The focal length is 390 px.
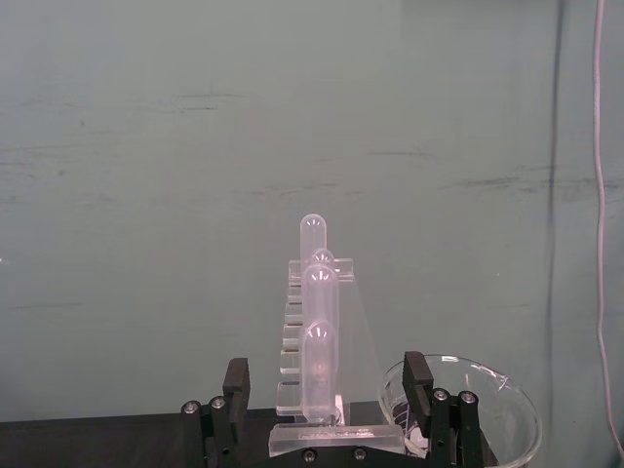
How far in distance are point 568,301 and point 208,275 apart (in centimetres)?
64.5

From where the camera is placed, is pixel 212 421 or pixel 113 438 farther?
pixel 113 438

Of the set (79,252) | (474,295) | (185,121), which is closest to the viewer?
(185,121)

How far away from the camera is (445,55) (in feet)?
1.743

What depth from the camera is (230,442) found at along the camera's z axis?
0.117 metres

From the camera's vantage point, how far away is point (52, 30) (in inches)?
19.29

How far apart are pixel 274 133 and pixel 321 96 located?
8.4 centimetres

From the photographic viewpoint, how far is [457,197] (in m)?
0.603

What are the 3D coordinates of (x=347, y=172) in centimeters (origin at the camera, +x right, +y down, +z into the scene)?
(5.6, -9.4, 57.6)

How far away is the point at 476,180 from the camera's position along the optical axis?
1.959 ft

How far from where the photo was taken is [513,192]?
0.609m

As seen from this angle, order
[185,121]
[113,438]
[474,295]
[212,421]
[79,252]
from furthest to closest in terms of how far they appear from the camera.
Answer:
[474,295], [79,252], [185,121], [113,438], [212,421]

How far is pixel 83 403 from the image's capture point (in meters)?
0.723

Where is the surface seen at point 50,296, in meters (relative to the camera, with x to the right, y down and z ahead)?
(-0.431, 0.103, 0.632)

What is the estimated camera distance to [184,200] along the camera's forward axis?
1.904 feet

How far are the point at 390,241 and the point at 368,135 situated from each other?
6.86 inches

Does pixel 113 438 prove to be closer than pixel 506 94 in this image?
Yes

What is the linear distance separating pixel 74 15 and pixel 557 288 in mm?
855

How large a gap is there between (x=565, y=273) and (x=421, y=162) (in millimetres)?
345

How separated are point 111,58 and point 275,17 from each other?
0.224 metres

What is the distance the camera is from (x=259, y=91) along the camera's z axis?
52.9 cm

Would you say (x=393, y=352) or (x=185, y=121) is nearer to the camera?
(x=185, y=121)

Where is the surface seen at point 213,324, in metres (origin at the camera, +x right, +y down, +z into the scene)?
(-0.170, 0.157, 0.671)
